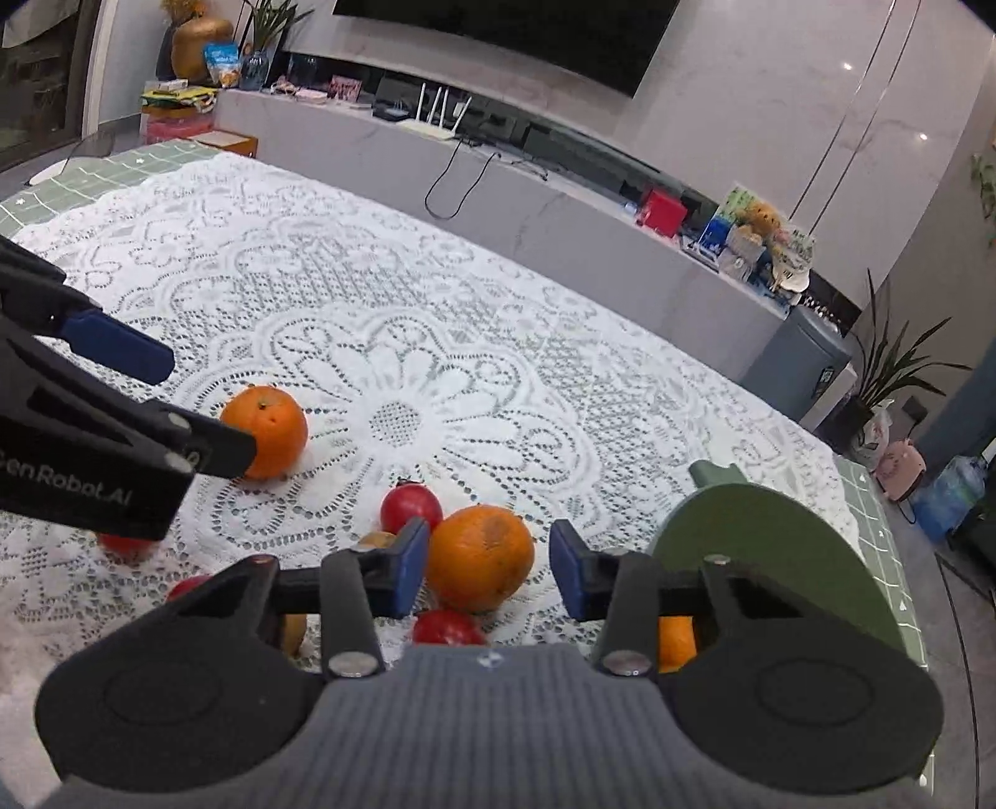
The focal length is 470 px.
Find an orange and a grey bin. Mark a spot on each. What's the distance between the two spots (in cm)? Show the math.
Orange: at (482, 551), depth ≈ 17.5 cm
Grey bin: at (803, 355), depth ≈ 116.4 cm
Difference in the image plane ≈ 97.2 cm
Depth difference = 116.4 - 17.5 = 98.9 cm
Total distance = sqrt(difference in the image plane^2 + depth difference^2) = sqrt(97.2^2 + 98.9^2) = 138.7 cm
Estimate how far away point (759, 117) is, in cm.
116.4
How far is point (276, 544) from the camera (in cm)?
18.7
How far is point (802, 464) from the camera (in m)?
0.416
